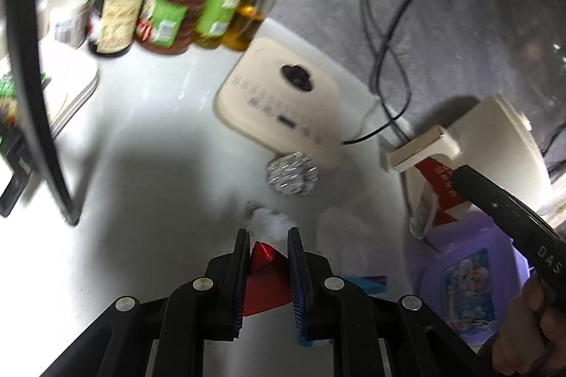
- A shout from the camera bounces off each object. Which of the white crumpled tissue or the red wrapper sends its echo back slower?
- the white crumpled tissue
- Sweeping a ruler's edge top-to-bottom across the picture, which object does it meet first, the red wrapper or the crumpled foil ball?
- the crumpled foil ball
